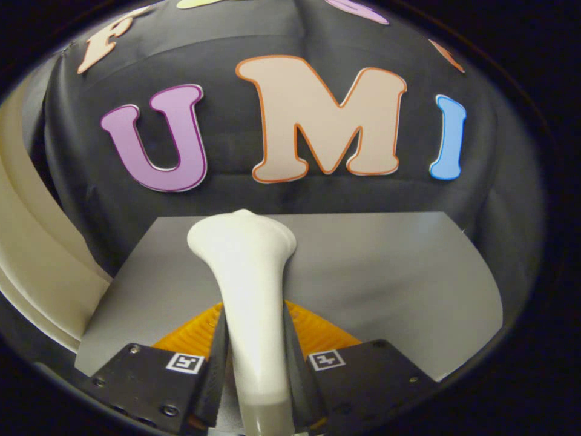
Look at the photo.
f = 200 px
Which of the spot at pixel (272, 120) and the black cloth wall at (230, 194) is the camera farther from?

black cloth wall at (230, 194)

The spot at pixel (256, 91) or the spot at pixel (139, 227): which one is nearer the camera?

spot at pixel (256, 91)

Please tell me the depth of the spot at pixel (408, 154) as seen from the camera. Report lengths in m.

0.393

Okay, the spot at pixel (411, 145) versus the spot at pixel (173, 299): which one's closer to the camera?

spot at pixel (173, 299)

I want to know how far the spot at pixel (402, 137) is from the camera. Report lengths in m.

0.365

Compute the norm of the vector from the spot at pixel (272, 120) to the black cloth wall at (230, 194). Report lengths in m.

0.225

